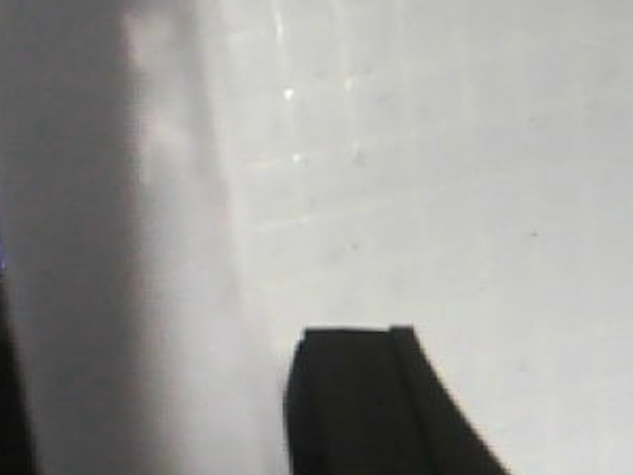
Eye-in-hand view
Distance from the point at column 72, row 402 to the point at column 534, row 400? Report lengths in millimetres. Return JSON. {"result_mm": 269}
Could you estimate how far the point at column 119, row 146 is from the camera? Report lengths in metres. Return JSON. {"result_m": 0.061}
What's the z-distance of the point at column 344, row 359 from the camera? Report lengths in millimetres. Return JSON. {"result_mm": 103}
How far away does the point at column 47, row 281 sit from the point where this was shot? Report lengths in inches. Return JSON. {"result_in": 2.5}
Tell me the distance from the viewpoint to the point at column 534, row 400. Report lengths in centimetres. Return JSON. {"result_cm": 32.2}
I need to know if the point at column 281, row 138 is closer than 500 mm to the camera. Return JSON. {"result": true}
